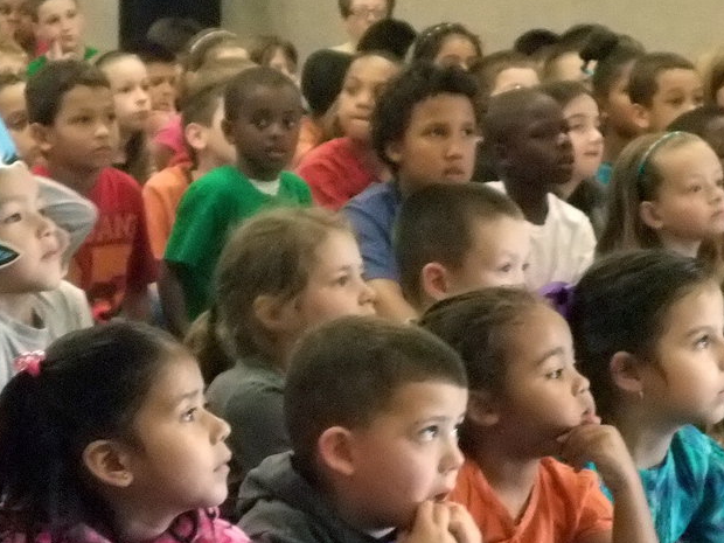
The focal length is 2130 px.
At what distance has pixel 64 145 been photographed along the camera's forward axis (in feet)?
15.7

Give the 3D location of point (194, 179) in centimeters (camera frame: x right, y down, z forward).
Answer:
(-42, -23, 535)

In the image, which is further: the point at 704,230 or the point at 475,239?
the point at 704,230

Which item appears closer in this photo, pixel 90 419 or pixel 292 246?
pixel 90 419

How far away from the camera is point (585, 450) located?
2.73 meters

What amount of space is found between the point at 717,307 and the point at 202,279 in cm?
181

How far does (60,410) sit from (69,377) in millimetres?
38

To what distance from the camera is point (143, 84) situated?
20.7 ft

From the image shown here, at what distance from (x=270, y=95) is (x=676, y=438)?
208 centimetres

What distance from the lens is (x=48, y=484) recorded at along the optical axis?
2.39 metres

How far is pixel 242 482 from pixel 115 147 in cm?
219

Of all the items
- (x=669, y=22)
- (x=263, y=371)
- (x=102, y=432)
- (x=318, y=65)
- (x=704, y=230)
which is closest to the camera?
(x=102, y=432)

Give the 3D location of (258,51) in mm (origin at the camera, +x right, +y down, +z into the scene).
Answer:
(-341, -728, 7119)

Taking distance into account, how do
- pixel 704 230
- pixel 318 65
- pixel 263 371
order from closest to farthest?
pixel 263 371 → pixel 704 230 → pixel 318 65

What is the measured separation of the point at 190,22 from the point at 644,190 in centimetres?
491

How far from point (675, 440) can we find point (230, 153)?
2324 millimetres

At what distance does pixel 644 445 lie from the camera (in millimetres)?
3048

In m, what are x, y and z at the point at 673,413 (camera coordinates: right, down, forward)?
(0.44, 0.20, 3.02)

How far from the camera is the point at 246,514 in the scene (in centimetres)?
262

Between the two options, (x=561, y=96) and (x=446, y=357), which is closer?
(x=446, y=357)

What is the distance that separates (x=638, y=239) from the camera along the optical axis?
4.46 metres

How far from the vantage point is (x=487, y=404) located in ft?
9.19

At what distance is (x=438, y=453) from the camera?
2.55 meters
